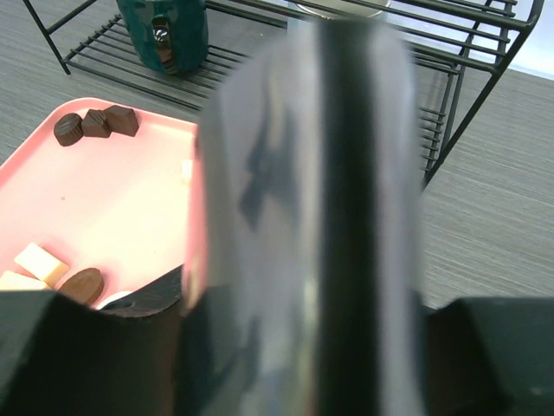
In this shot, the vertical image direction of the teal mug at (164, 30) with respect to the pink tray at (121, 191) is up.
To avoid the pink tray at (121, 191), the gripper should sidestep right.
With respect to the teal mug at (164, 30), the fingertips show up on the right side of the frame.
